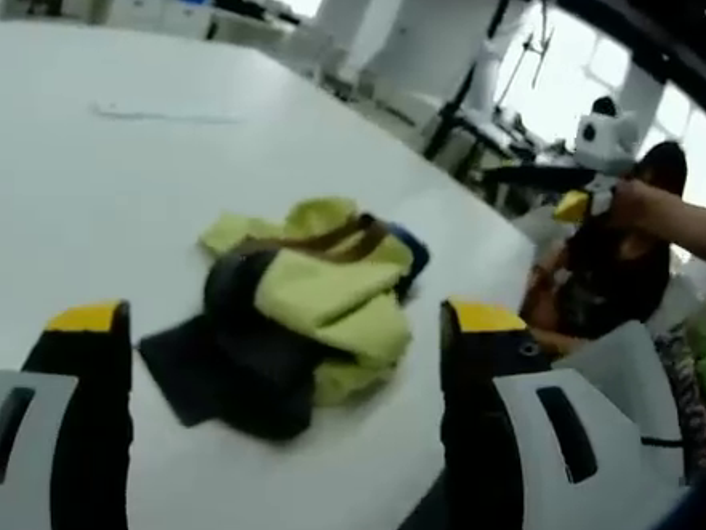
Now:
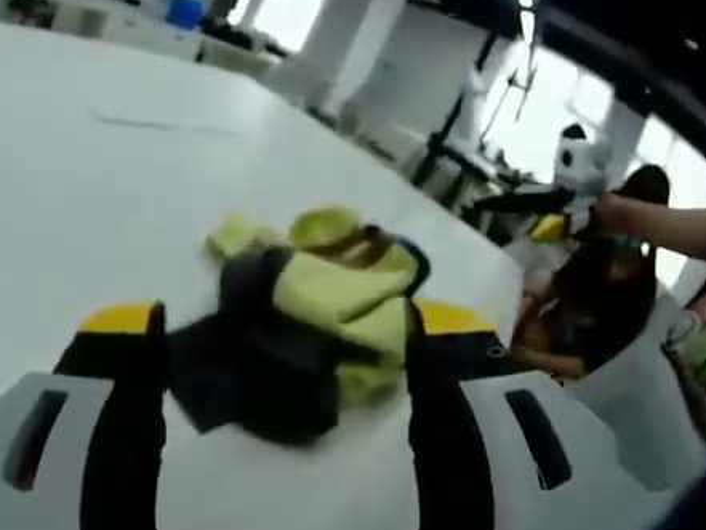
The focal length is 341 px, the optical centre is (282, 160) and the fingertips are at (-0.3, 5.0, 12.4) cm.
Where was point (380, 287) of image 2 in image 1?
[367, 284]
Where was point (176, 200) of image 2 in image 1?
[173, 196]
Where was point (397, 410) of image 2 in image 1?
[379, 411]
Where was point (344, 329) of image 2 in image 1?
[321, 332]
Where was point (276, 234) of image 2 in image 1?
[269, 228]
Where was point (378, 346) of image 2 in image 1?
[354, 349]
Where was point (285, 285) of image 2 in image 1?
[267, 287]
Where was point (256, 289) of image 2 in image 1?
[235, 294]
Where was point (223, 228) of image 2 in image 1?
[214, 228]
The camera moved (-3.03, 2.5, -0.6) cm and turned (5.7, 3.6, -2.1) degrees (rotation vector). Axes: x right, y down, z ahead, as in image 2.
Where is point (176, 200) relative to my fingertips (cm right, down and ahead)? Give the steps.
Match in image 1: (173, 196)
Lens distortion: small
Corrected for the turn = (173, 196) rotated by (-5.7, -3.6, 2.1) degrees = (145, 227)
Disparity in x = 145 - 176 = -31 px
Pixels from centre = 145 - 282 = -137 px
Depth = (focal length · move right - pixels from centre · move ahead) / disparity = (341 · (-3.03) - (-137) · (-0.6)) / (-31) = (-1033.23 - 82.2) / (-31) = -1115.43 / (-31) = 36.0 cm
Right of the camera ≈ -11.6 cm
Down from the camera ≈ 4.4 cm
Offset = (right, down, depth) - fingertips = (-11.6, 4.4, 36.0) - (-0.3, 5.0, 12.4) = (-11.3, -0.6, 23.6) cm
Between the fingers? no
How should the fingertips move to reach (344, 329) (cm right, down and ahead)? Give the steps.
Match in image 1: (321, 332)
Lens distortion: too large to triangulate
Estimated depth ≈ 19.2 cm
Right of the camera ≈ 3.9 cm
Down from the camera ≈ 10.5 cm
Offset = (right, down, depth) - fingertips = (3.9, 10.5, 19.2) - (-0.3, 5.0, 12.4) = (4.2, 5.5, 6.8) cm
Between the fingers? no
